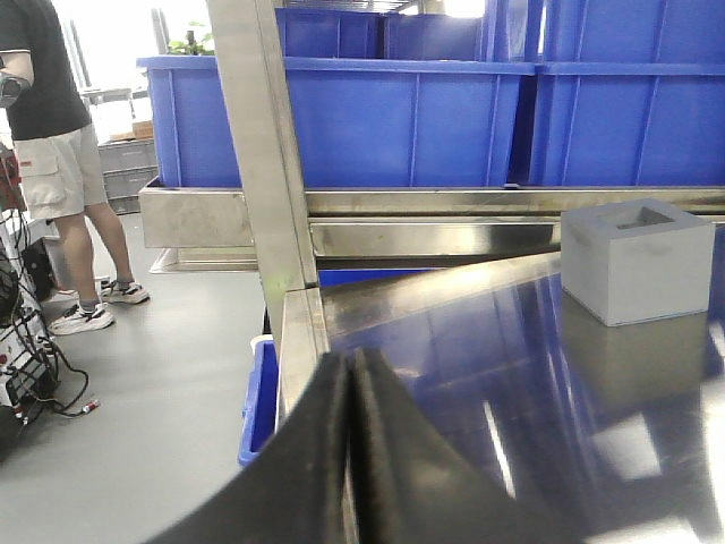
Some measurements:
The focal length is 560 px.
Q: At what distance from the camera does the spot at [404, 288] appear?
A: 0.589 m.
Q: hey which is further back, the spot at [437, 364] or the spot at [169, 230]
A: The spot at [169, 230].
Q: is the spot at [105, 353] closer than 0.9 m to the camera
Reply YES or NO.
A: NO.
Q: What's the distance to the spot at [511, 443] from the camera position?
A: 0.344 m.
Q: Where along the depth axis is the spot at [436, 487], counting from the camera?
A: 0.069 m.
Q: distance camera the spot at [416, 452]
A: 0.078 m.
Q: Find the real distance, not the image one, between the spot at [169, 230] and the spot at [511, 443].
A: 0.469 m.
